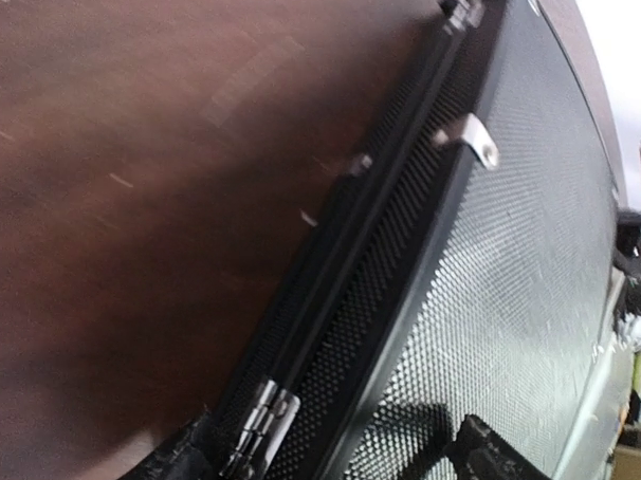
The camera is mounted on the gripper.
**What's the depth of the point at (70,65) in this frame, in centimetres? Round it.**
9

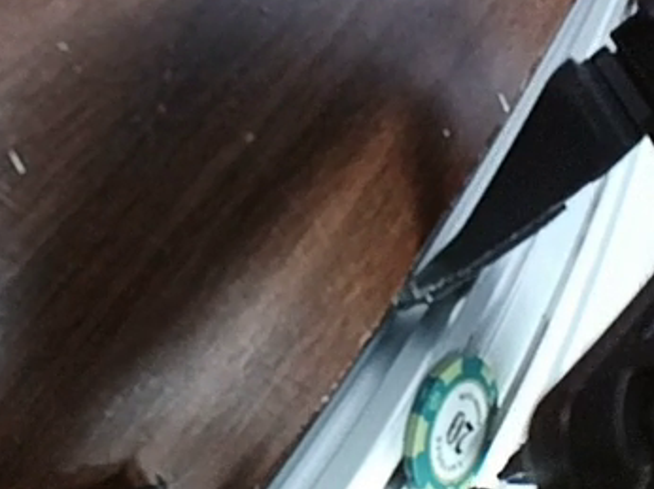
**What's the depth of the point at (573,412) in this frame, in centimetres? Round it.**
5

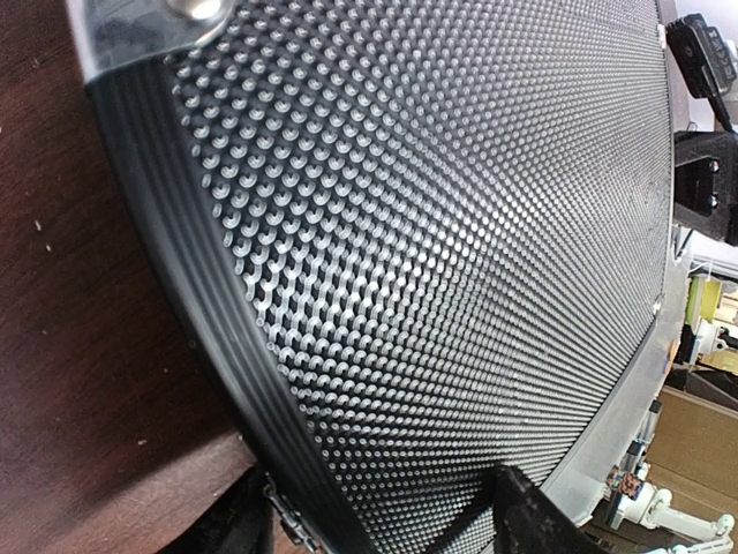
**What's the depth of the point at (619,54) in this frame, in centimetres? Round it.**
11

